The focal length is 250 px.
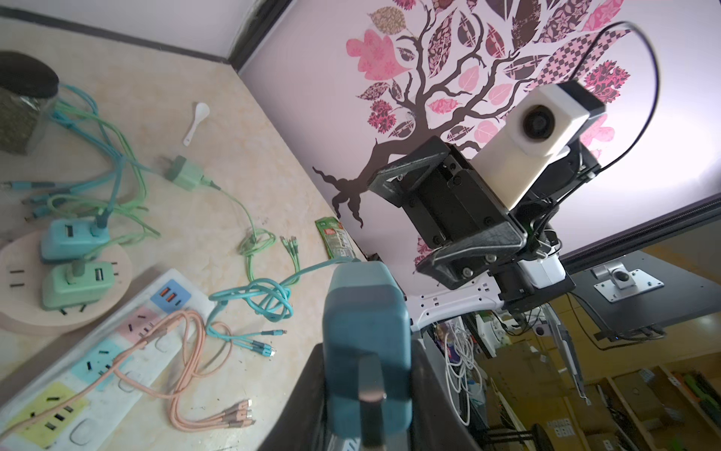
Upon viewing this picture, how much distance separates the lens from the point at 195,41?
0.64 metres

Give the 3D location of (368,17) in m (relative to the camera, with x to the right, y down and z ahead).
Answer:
(0.010, -0.486, 0.667)

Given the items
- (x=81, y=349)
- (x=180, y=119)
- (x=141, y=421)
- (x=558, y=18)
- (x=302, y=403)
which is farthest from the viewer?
(x=558, y=18)

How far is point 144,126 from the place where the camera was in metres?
0.43

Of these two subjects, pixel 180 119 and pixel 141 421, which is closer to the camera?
pixel 141 421

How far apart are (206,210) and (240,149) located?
19.6cm

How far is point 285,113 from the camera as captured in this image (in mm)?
812

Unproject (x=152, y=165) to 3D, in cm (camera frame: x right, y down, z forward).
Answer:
(-35.0, -7.4, 41.5)

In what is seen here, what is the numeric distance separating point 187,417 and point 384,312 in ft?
1.26

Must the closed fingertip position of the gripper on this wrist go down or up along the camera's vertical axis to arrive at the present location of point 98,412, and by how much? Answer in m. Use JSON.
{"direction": "down", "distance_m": 0.123}

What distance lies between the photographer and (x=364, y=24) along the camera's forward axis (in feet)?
2.21

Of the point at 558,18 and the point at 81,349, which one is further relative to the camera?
the point at 558,18

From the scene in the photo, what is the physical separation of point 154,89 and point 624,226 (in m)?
1.14

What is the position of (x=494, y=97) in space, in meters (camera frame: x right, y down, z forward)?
(0.334, -0.282, 0.650)

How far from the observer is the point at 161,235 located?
376 mm

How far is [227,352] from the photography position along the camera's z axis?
0.38 m

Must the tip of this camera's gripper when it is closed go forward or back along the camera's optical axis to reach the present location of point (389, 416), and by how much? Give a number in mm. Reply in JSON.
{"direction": "back", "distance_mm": 19}

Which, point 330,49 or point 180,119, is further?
point 330,49

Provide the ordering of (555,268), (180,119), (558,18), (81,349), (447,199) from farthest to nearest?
(558,18) > (180,119) > (555,268) > (81,349) > (447,199)

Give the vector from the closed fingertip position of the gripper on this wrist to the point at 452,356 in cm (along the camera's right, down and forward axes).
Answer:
(33.4, 45.3, 85.9)

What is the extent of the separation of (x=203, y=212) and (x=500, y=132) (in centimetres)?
46.9

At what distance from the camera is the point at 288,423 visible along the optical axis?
0.06 metres

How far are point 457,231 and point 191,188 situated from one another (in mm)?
447

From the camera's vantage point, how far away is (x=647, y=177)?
619 millimetres

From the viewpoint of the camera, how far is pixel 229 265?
43.9 cm

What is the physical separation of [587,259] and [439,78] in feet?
2.02

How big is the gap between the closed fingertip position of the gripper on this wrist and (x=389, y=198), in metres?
0.14
